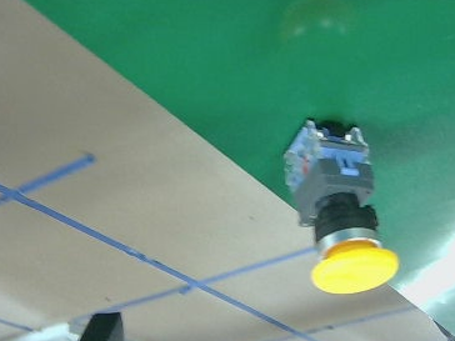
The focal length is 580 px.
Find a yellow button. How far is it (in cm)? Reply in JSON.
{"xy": [356, 266], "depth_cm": 26.2}
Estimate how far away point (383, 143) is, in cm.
30.2
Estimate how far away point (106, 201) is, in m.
0.480
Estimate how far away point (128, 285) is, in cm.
62.8
